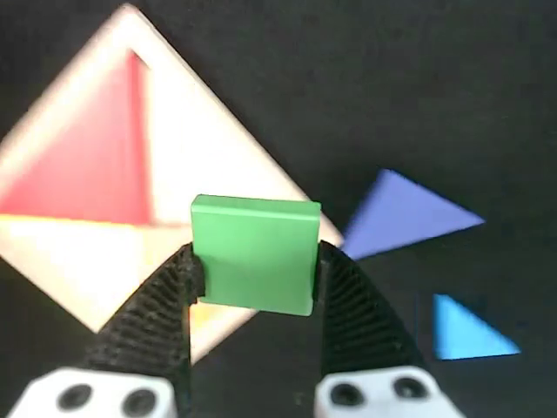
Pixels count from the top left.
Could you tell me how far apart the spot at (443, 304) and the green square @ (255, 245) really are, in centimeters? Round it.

13 cm.

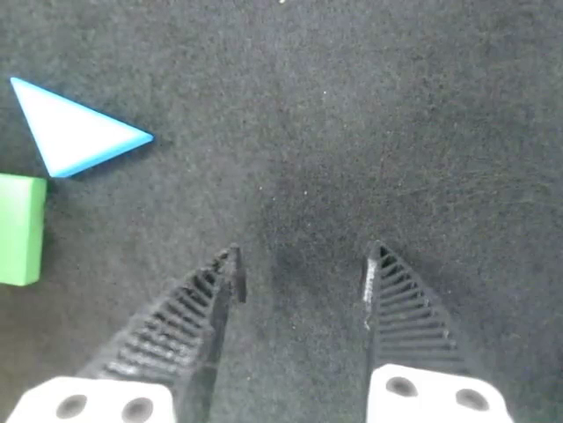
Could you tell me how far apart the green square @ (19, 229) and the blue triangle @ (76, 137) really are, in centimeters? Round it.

4 cm.

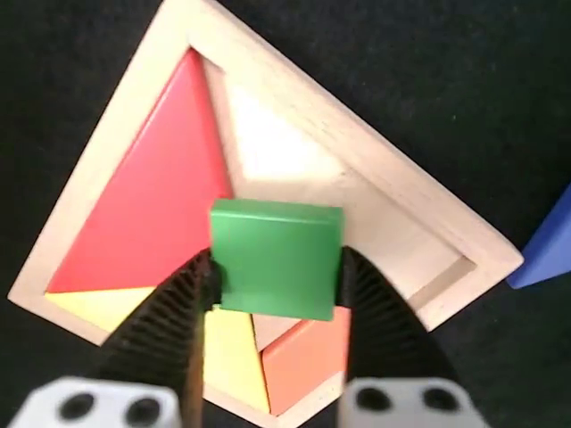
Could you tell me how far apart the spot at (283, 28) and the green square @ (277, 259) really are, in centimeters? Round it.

6 cm.

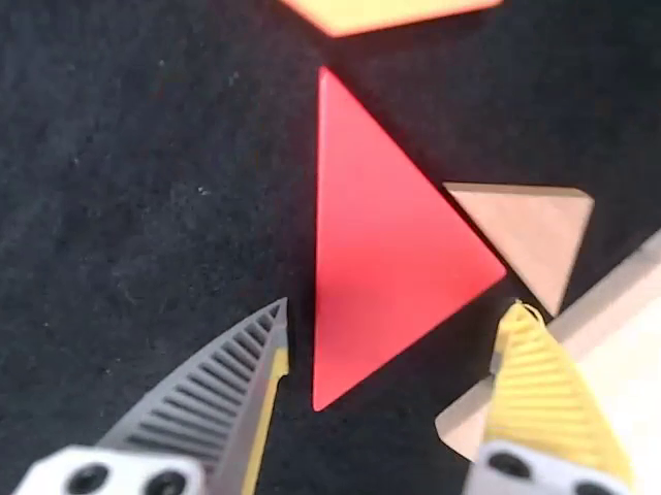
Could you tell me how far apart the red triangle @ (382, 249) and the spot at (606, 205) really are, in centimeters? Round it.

6 cm.

